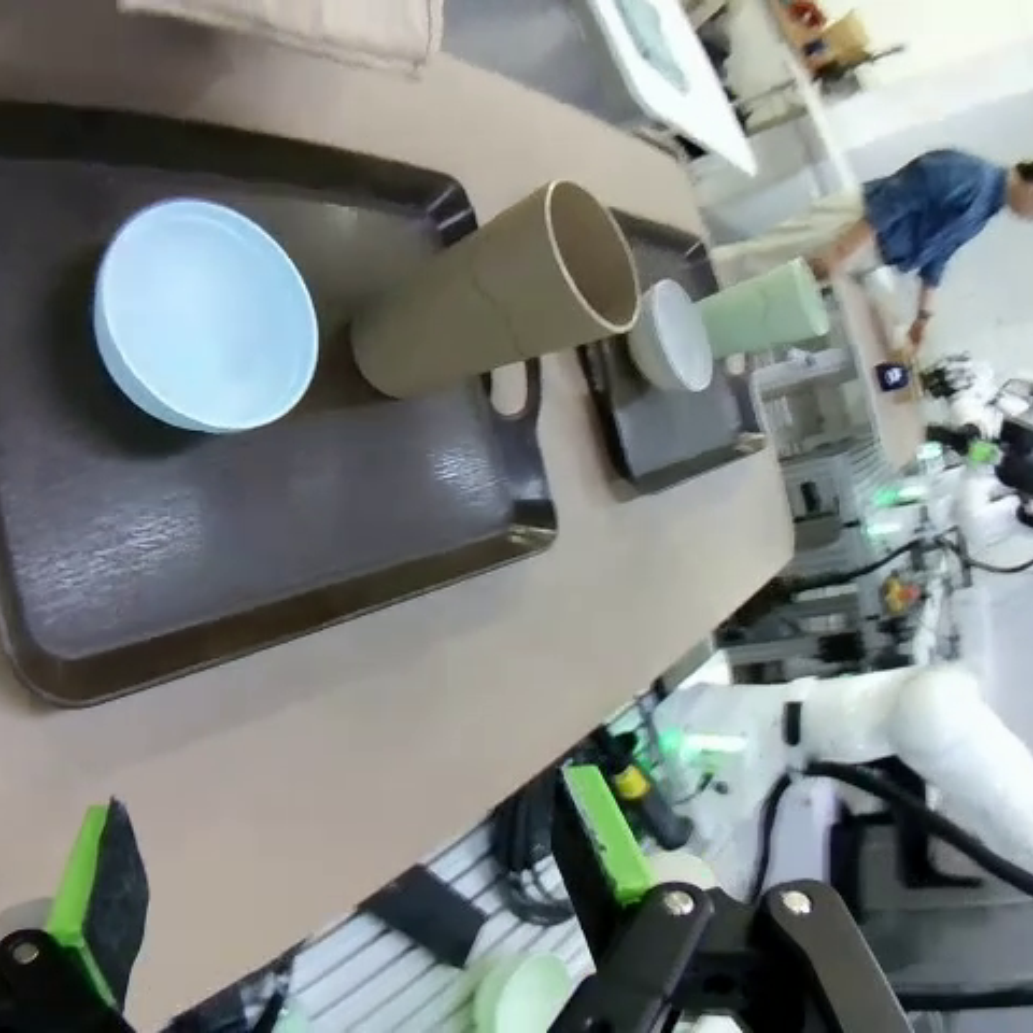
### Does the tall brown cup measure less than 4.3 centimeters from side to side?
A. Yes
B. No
B.

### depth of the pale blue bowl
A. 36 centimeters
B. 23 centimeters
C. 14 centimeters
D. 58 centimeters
A.

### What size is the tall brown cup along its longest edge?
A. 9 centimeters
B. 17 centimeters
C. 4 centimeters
B.

